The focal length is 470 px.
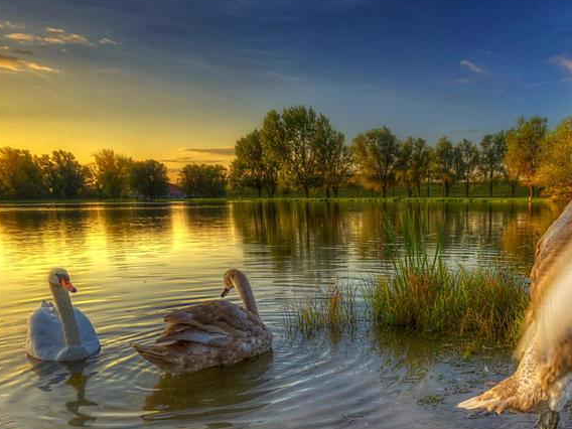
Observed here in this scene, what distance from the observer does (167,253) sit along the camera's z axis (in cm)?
2077

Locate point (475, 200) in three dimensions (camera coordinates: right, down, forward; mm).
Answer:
(31061, -2038, 72101)

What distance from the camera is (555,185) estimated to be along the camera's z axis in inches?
1529

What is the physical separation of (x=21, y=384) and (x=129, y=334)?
2.33 metres

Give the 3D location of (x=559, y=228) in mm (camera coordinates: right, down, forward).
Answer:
(1463, 64, 2252)

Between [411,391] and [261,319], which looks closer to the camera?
[411,391]

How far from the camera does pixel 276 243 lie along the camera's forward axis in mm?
23397

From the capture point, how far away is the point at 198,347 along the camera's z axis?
6897 mm

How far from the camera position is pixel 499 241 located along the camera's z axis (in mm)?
20586

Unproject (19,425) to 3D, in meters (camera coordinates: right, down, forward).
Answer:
(-2.69, 2.36, 5.73)

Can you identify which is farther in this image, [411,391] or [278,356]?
[278,356]

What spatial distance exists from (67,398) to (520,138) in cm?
6524

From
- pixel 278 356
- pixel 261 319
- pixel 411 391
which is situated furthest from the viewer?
pixel 261 319

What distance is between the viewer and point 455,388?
16.9 ft

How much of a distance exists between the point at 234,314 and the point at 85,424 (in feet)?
7.90

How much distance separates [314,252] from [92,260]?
783 centimetres

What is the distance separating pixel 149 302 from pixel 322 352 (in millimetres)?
5419

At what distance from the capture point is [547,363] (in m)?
2.90

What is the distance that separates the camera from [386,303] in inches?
332

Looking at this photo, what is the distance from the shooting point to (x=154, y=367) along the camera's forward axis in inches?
293

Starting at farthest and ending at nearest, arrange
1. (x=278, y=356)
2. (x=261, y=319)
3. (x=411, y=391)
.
(x=261, y=319) → (x=278, y=356) → (x=411, y=391)

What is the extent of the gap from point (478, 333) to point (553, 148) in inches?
1596
